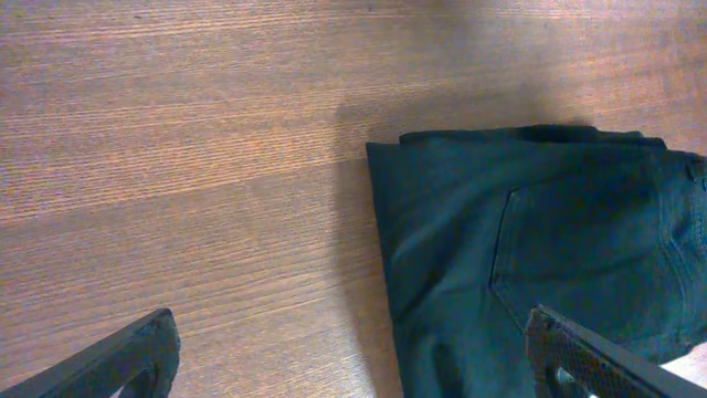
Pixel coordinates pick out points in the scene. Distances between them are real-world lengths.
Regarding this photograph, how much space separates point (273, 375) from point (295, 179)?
0.152 m

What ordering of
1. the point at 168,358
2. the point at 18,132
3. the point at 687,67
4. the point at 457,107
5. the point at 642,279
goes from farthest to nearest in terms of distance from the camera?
1. the point at 687,67
2. the point at 457,107
3. the point at 642,279
4. the point at 18,132
5. the point at 168,358

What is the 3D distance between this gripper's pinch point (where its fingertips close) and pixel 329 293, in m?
0.201

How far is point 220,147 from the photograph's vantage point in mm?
274

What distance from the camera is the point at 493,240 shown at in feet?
0.862

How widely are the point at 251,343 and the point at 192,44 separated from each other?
232 millimetres

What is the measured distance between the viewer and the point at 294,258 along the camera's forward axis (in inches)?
11.22

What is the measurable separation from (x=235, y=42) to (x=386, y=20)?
0.446 ft

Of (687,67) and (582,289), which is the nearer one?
(582,289)

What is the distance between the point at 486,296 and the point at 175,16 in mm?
314

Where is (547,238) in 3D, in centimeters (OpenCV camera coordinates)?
(14.5, 2.9, 26.8)

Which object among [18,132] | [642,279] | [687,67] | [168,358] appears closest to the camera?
[168,358]

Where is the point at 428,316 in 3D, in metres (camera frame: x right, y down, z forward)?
(0.053, 0.084, 0.257)

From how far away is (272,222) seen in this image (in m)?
0.282

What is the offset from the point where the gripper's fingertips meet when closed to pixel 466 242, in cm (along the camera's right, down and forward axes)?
(8.2, -0.3, 16.5)

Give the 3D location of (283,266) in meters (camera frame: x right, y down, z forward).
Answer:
(-0.056, 0.053, 0.282)

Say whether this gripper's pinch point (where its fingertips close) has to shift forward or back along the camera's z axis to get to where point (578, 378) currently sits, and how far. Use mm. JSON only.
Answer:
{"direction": "back", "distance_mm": 21}

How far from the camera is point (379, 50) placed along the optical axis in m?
0.322

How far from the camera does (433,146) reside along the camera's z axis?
0.272 metres

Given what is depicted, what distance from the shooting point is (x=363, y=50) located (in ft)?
1.041

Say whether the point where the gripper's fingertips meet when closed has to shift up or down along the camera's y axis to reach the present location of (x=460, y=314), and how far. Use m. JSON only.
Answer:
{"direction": "down", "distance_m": 0.048}

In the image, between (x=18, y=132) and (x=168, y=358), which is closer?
(x=168, y=358)

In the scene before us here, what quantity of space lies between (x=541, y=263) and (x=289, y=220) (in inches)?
7.64

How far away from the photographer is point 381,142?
0.316 metres

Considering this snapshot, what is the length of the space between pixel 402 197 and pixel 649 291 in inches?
8.18

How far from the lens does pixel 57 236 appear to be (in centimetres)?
23.8

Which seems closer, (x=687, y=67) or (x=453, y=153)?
(x=453, y=153)
